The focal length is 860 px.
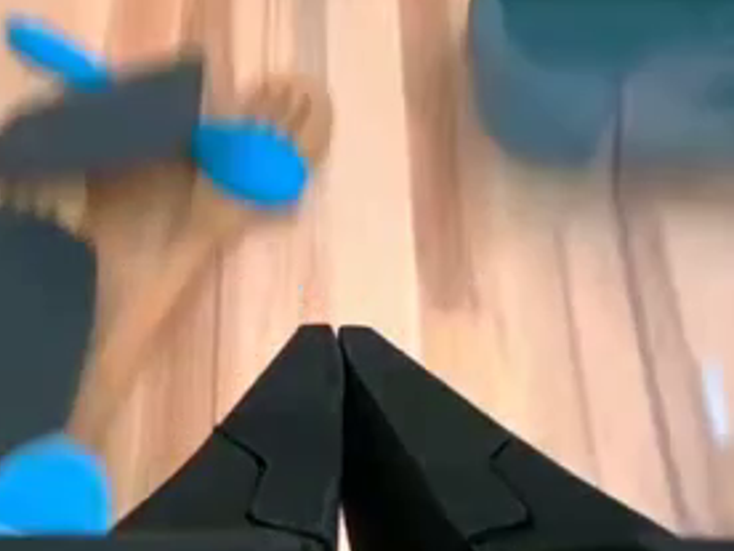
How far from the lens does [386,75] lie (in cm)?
50.1

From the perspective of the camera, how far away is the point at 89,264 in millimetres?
406

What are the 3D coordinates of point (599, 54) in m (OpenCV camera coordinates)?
(0.135, -0.130, 0.520)

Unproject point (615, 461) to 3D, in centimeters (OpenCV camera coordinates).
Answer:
(11.2, 8.4, 41.8)

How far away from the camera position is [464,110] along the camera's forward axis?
49.7cm

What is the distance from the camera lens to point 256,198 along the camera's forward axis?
0.437m

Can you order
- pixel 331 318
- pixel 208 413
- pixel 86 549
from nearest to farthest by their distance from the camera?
pixel 86 549, pixel 208 413, pixel 331 318

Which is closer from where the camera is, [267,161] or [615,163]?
[267,161]

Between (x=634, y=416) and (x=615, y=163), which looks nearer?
(x=634, y=416)

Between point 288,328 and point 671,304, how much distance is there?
0.638 ft

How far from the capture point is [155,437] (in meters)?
0.388

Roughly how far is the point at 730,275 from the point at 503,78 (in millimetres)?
156

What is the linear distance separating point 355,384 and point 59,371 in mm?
315

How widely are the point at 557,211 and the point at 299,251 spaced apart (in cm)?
14.1

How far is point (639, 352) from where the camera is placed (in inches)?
17.50

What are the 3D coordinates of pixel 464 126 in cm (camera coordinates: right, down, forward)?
(5.3, -8.4, 49.2)

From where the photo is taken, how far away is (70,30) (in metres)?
0.483

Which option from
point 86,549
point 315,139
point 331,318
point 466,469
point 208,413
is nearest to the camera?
point 86,549

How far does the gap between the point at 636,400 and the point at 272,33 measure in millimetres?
281

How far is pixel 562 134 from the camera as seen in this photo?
0.470 m

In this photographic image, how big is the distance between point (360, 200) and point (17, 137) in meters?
0.183

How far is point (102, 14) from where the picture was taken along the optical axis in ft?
1.614

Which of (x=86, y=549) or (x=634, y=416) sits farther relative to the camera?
(x=634, y=416)
